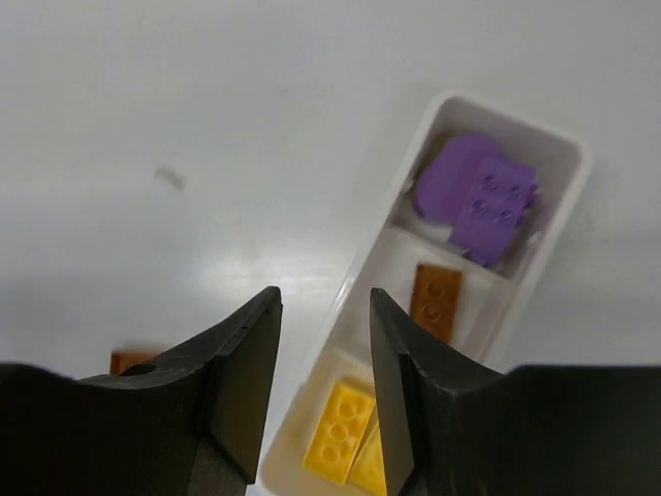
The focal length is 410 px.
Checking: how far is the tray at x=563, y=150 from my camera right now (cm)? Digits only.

23.7

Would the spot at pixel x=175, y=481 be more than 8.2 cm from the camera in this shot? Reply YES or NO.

NO.

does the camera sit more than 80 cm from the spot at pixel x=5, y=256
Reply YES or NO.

NO.

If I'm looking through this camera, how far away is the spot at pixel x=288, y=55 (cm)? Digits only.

32.6

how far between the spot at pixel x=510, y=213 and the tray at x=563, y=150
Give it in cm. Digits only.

4.9

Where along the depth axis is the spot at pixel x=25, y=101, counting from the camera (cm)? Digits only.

36.2

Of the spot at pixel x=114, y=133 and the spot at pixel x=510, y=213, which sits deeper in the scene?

spot at pixel x=114, y=133

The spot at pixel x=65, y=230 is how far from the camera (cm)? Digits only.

34.5

